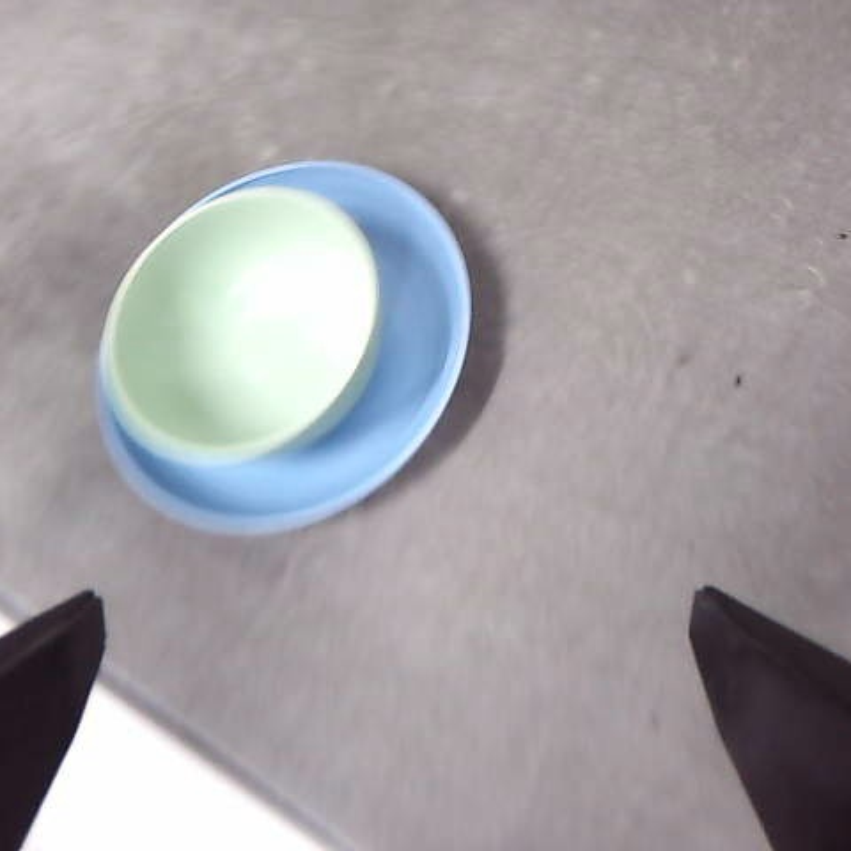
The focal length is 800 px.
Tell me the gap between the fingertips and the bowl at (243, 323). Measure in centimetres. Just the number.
31.9

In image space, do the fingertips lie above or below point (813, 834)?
above

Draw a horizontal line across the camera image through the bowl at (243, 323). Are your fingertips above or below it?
below

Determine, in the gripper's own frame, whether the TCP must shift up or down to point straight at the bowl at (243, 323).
down

